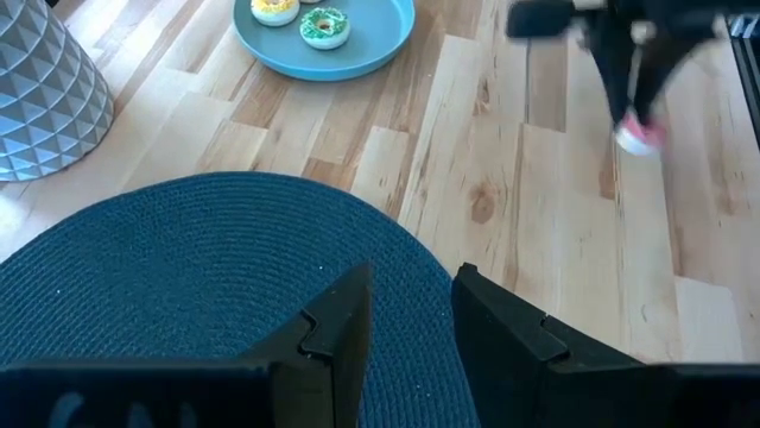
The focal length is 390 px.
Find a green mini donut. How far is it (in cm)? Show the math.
Pixel: (325, 27)
Edges: (299, 28), (349, 28)
Apparent size = 349 − 299 = 50 px
Actual size ≈ 5.1 cm
Depth = focal length × actual size / apparent size = 390 × 5.1 / 50 = 39.8 cm
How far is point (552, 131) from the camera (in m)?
0.367
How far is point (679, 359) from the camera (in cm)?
27.3
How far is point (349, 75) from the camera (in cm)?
37.2
